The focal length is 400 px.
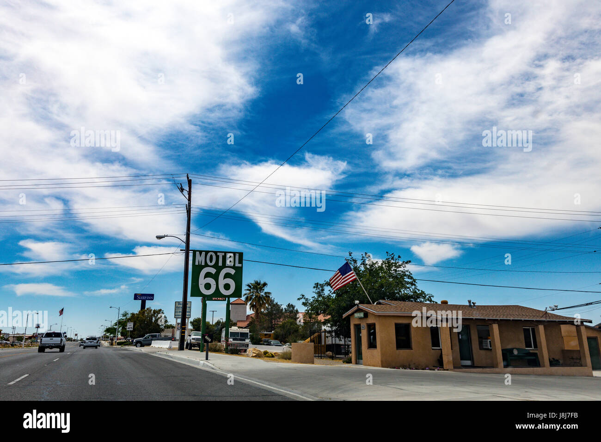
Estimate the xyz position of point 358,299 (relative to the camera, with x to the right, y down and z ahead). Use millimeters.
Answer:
(4967, 6694, 33656)

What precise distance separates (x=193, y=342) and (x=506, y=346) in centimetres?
2928

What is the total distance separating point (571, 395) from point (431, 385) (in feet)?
12.3

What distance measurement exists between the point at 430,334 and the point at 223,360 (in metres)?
11.6

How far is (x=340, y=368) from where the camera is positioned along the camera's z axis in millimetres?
18953

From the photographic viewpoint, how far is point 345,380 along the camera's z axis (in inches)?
527

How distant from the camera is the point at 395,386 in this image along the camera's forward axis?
11.7 meters

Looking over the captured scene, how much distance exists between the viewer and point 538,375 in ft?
72.9

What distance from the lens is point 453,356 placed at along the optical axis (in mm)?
22609

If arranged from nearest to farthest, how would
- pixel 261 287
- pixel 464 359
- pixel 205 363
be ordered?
1. pixel 205 363
2. pixel 464 359
3. pixel 261 287

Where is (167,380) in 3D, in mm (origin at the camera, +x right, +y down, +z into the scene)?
(-4221, 5058, 12586)

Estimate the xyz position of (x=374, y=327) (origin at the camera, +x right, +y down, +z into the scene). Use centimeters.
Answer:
(420, 601, 2244)

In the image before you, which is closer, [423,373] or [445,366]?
[423,373]

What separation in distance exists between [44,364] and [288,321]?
59.0 metres

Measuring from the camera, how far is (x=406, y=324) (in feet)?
73.0

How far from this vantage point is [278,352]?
29.1m

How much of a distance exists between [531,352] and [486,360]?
139 inches

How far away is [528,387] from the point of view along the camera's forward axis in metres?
12.9

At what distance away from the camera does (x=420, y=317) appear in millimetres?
22375

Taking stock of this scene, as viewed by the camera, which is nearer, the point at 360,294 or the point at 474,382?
the point at 474,382

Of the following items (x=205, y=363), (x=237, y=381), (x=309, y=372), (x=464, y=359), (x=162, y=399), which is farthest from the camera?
(x=464, y=359)

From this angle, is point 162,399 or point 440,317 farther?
point 440,317
